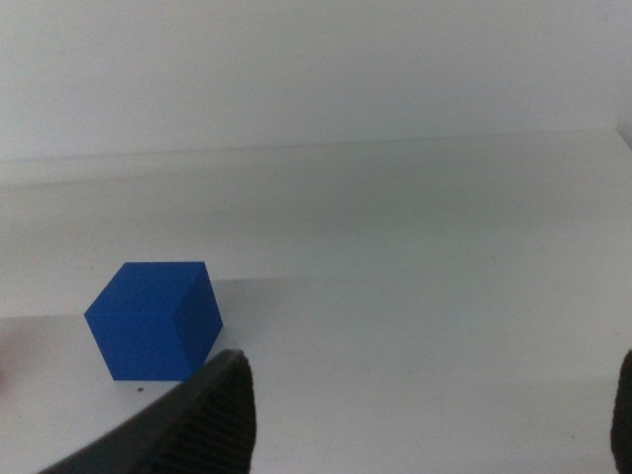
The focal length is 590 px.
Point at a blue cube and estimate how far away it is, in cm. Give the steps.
Pixel: (153, 315)
Edges: (87, 321), (221, 321)
Size in pixels = 221 − 87 = 134 px
Real size ≈ 7.6 cm
Depth = focal length × real size / size in pixels = 590 × 7.6 / 134 = 33.5 cm
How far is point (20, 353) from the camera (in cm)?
37.0
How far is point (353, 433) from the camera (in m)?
0.302
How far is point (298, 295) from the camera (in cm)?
40.6
